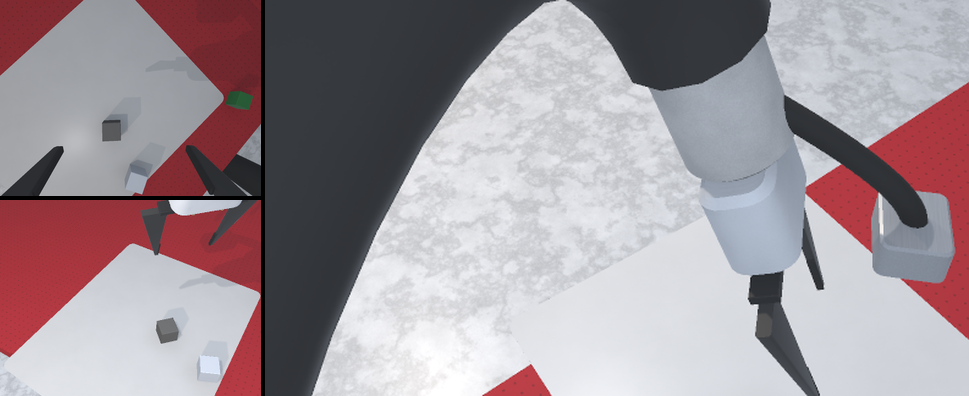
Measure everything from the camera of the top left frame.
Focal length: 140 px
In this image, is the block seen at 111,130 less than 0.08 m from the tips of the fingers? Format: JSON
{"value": false}
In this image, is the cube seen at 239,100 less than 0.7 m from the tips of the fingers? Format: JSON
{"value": true}
